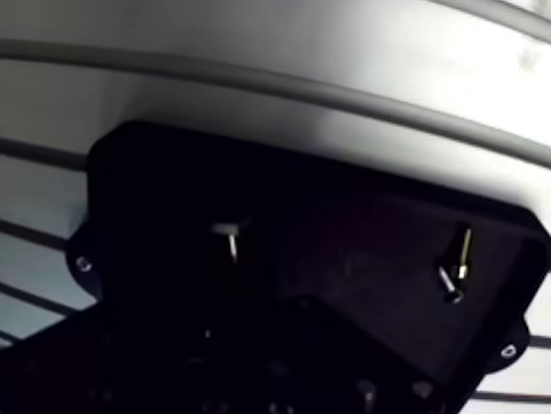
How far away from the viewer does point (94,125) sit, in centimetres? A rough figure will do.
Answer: The depth is 18 centimetres.
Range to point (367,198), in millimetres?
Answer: Estimated at 174 millimetres.
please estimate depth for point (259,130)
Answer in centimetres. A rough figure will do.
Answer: 17 centimetres, roughly.
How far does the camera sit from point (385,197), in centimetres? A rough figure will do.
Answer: Approximately 17 centimetres.
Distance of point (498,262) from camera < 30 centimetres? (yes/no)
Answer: yes
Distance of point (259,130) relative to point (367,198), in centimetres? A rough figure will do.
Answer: About 5 centimetres apart.
